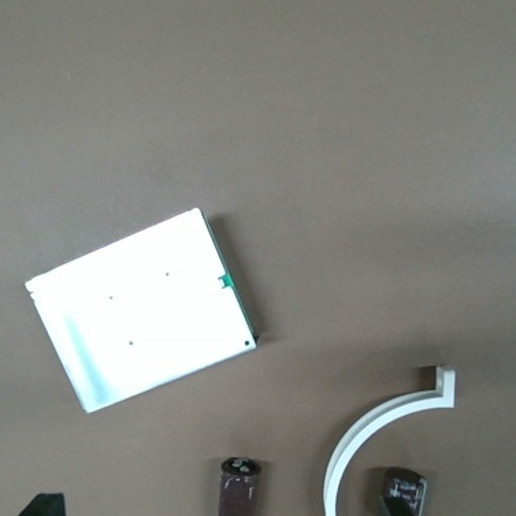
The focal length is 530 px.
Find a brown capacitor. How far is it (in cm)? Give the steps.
Pixel: (240, 472)
Endpoints: (219, 502), (255, 505)
Size in pixels = √((255 - 219)² + (505 - 502)²) = 36 px
True size ≈ 2.6 cm
Depth = focal length · true size / size in pixels = 530 · 2.6 / 36 = 38.3 cm
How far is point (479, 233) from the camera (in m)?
0.37
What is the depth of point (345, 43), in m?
0.35
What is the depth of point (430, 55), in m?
0.35
